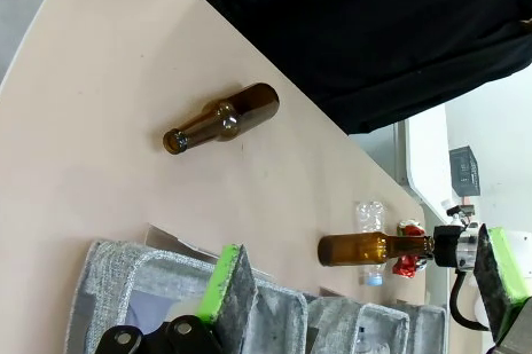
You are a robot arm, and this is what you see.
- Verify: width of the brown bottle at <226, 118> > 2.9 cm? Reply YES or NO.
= YES
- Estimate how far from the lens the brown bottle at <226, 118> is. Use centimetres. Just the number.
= 48.6
